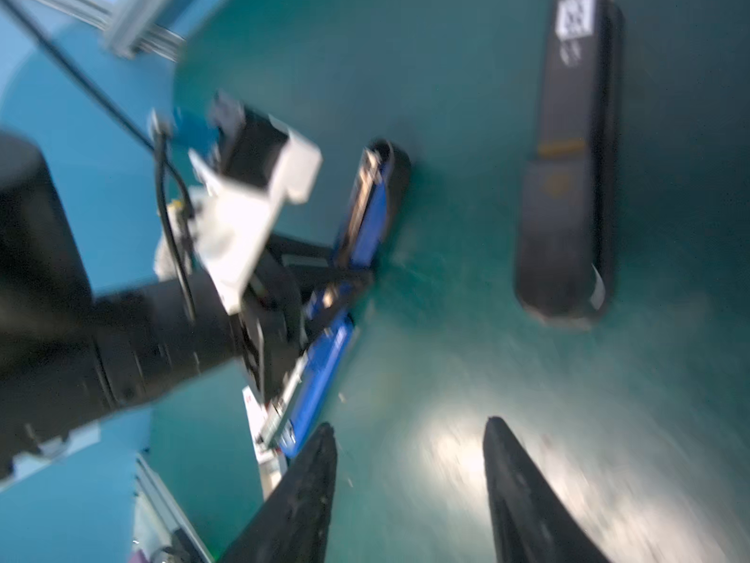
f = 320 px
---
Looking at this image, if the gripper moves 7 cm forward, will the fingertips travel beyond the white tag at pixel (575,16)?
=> Nope
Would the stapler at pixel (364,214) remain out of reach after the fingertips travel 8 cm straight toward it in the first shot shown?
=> Yep
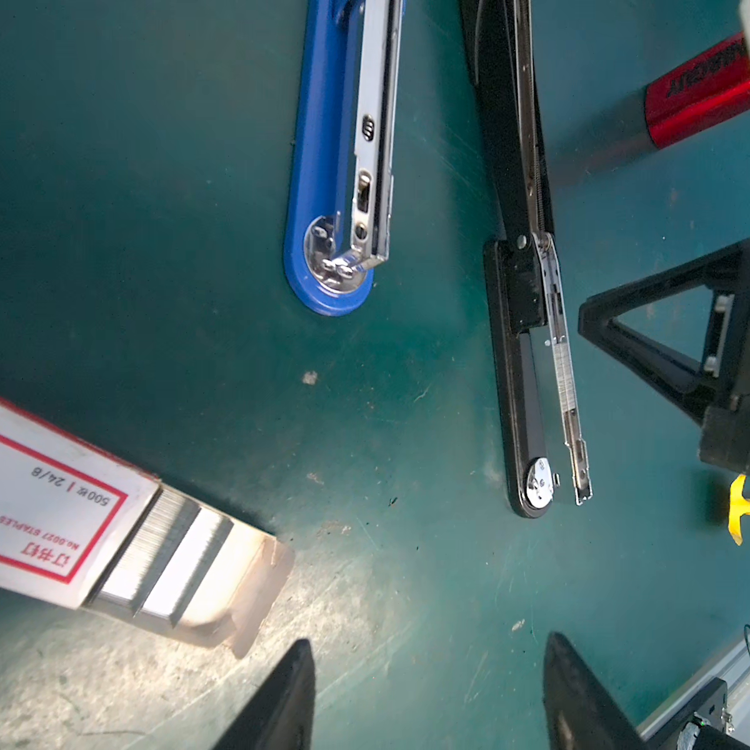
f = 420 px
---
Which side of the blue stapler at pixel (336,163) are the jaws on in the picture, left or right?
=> right
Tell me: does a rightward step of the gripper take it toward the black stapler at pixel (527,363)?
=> Yep
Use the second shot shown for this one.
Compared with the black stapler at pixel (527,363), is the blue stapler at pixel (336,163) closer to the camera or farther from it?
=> closer
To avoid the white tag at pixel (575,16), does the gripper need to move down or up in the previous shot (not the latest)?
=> down
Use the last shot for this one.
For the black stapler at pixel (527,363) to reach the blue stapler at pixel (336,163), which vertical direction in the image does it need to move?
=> up
